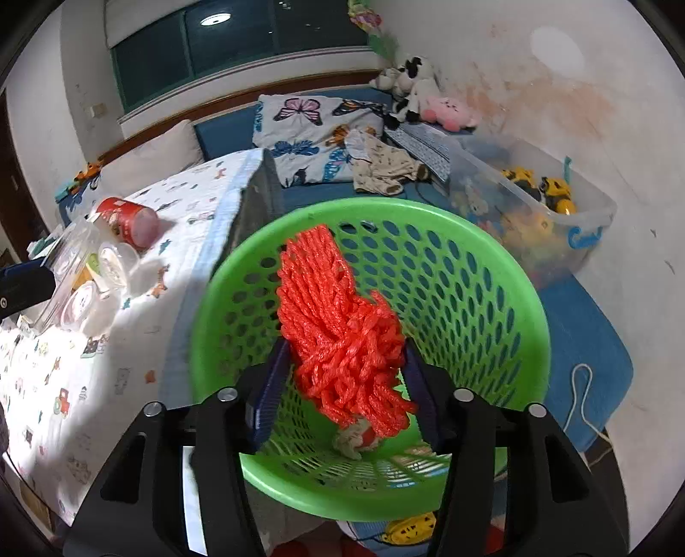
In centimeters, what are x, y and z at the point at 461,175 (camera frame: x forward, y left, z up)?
(61.4, -30.9, 26.4)

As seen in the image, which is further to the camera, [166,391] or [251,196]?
[251,196]

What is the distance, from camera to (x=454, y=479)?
44mm

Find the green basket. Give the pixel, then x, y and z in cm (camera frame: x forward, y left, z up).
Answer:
(492, 291), at (20.9, -13.2, -1.4)

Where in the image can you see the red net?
[343,326]

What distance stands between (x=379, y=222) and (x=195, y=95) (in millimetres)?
1993

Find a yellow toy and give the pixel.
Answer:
(409,529)

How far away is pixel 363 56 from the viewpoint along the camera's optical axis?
56.33 inches

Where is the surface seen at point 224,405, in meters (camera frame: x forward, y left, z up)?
(0.068, 0.037, -0.040)

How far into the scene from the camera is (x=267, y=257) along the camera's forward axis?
0.807 ft

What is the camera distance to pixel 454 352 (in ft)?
0.925

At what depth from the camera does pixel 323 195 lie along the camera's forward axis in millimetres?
924

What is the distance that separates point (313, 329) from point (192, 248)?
0.229 m

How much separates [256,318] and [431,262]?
18.9 cm

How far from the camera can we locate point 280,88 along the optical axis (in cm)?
119.5

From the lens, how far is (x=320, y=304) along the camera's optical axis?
0.395 feet

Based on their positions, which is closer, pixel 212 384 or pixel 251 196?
pixel 212 384

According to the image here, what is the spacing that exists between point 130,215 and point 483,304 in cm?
42.3

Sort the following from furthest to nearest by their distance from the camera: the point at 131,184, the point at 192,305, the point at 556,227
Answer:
the point at 131,184
the point at 556,227
the point at 192,305

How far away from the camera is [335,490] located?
10.7cm
